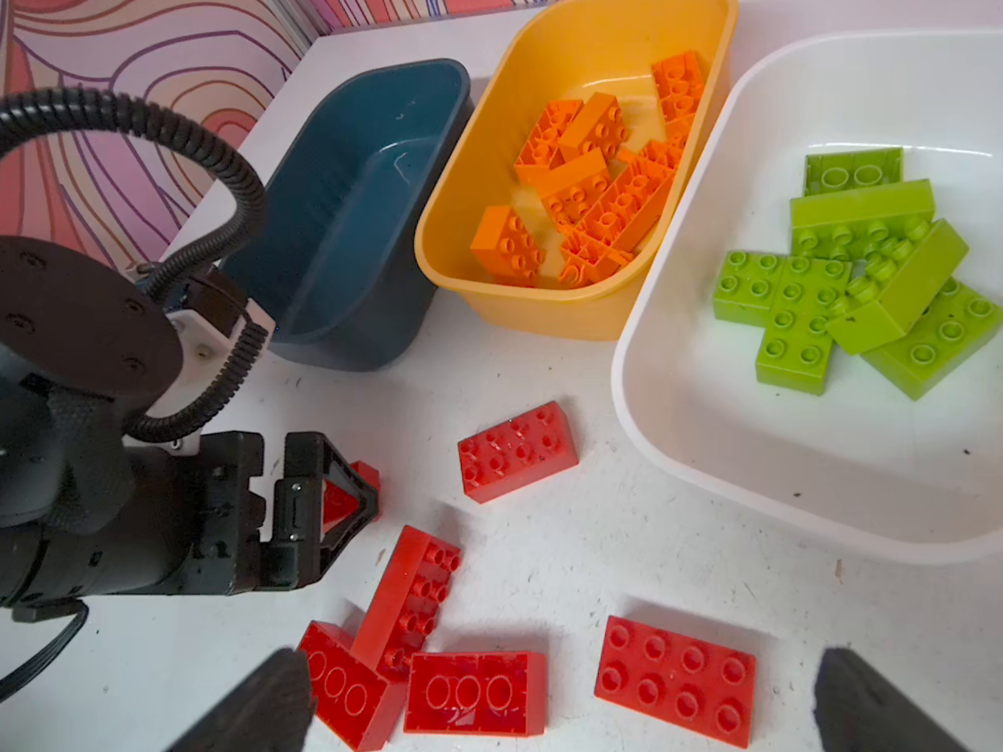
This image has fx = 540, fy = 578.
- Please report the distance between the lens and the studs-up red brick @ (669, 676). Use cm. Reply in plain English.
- The image puts the studs-up red brick @ (669, 676) at a depth of 22.7cm.
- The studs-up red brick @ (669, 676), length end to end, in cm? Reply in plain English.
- End to end, the studs-up red brick @ (669, 676) spans about 6.3cm.
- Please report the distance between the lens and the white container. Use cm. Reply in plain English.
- From the lens, the white container is about 23.9cm away.
